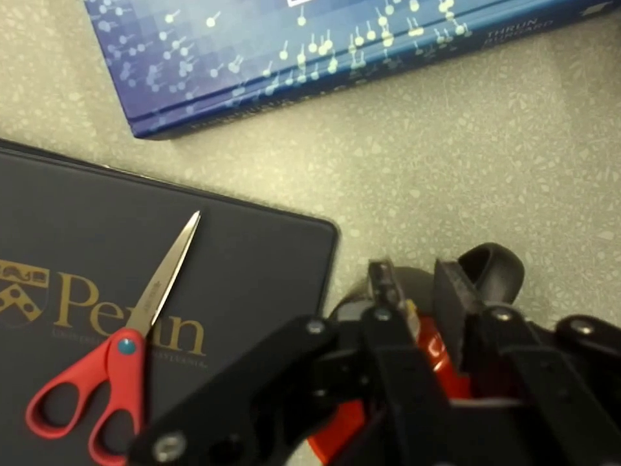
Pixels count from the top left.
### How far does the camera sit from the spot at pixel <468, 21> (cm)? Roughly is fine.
20 centimetres

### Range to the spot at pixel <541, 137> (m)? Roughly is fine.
0.24 metres

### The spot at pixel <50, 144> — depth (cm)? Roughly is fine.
28 centimetres

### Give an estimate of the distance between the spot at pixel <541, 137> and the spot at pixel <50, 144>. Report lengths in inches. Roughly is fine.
11 inches

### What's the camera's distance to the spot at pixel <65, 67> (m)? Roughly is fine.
0.27 metres

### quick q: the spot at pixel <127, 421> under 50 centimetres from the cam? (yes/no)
Yes

